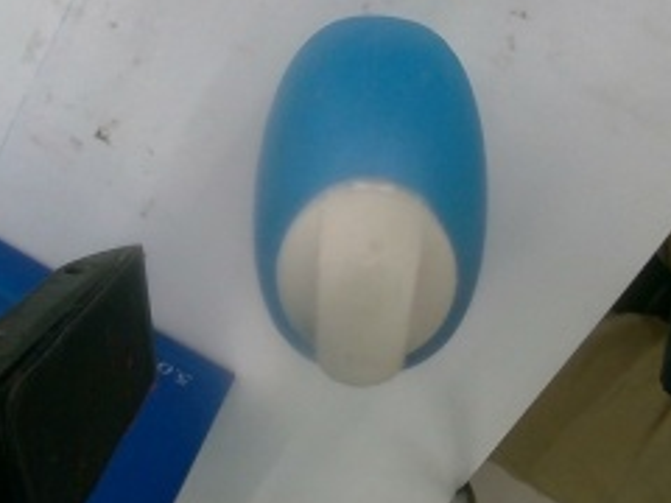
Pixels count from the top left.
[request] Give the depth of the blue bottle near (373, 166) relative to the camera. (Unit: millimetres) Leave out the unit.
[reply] 115
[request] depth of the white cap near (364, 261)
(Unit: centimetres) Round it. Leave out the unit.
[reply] 10
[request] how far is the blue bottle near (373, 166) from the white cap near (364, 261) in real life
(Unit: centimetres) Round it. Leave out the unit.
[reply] 2
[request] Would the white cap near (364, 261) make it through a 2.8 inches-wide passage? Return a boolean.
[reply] true
